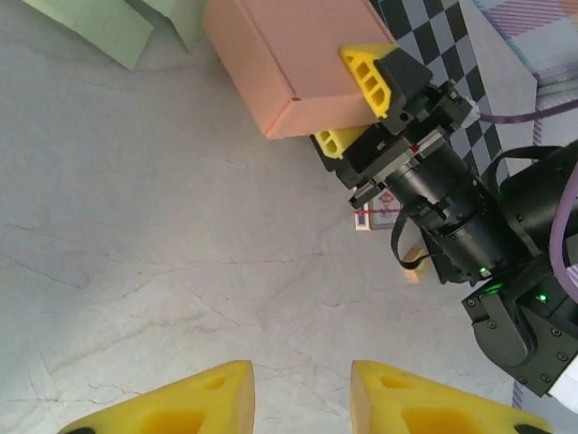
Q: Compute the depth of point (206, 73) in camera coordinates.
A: 0.33m
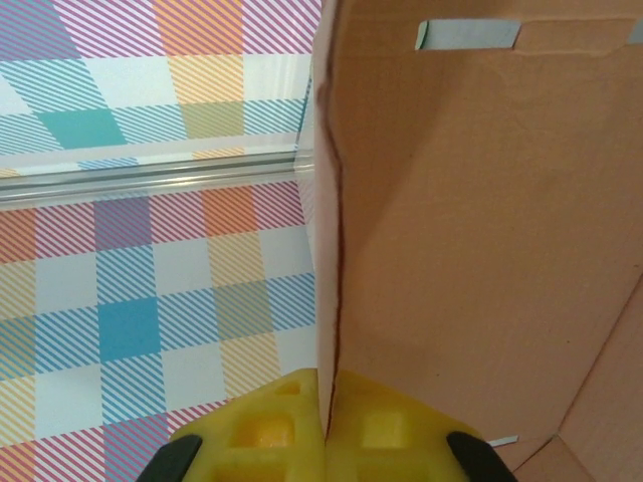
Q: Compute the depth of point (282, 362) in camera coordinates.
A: 0.63m
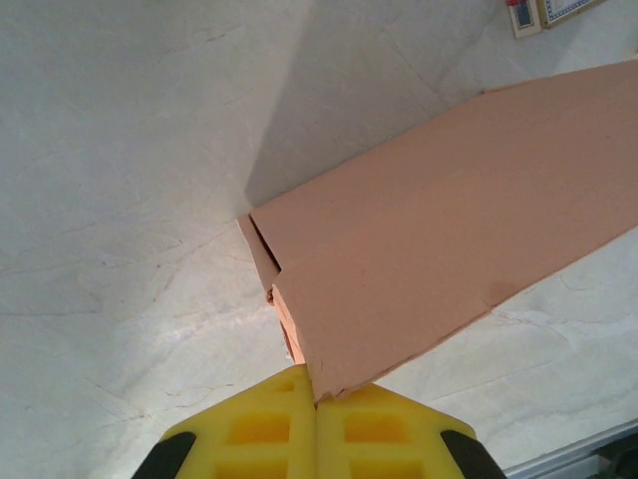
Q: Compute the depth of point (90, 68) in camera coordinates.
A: 0.16m
